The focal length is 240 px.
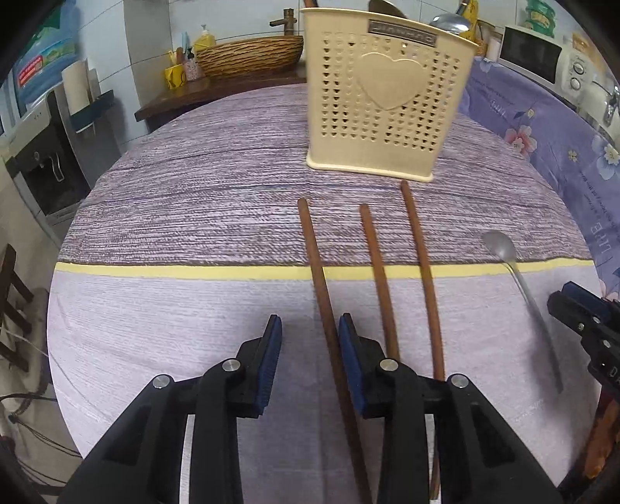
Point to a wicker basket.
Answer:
(248, 54)

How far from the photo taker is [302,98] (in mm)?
375

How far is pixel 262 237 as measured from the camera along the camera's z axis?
0.554ft

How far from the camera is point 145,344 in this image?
0.386 ft

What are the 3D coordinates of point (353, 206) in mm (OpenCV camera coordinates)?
(35, -44, 190)

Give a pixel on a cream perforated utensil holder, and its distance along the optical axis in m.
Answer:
(388,97), 0.152 m

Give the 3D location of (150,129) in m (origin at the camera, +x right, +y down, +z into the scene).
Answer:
(-0.593, -0.482, 0.632)

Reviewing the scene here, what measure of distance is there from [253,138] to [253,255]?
18.6 cm

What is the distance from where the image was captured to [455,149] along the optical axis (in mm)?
275

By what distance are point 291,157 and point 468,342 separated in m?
0.23

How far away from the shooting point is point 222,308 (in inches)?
5.34

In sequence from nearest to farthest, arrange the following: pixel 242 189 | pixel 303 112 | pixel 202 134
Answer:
1. pixel 242 189
2. pixel 202 134
3. pixel 303 112

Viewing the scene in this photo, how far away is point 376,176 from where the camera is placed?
0.711 feet

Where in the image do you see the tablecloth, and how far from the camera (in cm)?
(163,318), 12.9 cm

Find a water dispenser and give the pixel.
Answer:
(47, 155)

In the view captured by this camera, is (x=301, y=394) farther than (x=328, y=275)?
No

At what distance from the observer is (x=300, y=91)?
1.347 ft

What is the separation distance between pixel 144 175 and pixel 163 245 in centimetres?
14.7

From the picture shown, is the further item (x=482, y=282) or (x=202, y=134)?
(x=202, y=134)

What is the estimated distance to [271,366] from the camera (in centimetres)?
8.8

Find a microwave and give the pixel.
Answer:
(539, 54)

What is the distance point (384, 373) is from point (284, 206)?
14.9 centimetres
